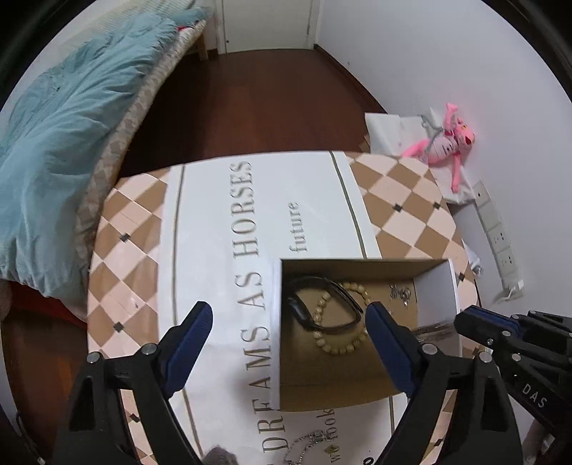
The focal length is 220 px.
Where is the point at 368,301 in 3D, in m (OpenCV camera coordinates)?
(0.091, 0.066, 0.229)

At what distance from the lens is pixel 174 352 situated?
0.069m

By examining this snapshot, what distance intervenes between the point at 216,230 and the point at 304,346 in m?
0.167

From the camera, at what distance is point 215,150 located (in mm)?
907

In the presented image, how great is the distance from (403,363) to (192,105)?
146.6 centimetres

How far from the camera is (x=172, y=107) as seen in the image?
1.049 meters

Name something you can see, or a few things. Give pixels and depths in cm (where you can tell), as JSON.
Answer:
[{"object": "black wristband", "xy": [322, 304], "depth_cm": 22.4}, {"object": "table", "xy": [393, 200], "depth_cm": 29.3}, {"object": "silver necklace", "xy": [304, 447]}, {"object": "wooden bead bracelet", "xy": [343, 343]}, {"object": "open cardboard box", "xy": [440, 286], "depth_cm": 19.2}, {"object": "bed", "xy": [53, 143]}]

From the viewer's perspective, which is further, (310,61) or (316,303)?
(310,61)

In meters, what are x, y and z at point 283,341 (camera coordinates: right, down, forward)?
(-0.004, 0.101, 0.210)

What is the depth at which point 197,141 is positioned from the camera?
926mm

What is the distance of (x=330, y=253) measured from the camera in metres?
0.254

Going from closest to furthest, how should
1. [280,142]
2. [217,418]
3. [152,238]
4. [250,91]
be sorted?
1. [217,418]
2. [152,238]
3. [280,142]
4. [250,91]

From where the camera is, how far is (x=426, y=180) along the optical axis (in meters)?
0.318

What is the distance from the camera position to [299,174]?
29.7 centimetres

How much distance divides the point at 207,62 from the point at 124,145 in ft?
5.730

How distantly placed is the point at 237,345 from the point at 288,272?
0.314 feet

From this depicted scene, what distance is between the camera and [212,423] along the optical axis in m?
0.167

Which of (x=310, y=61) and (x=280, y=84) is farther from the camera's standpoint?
(x=310, y=61)
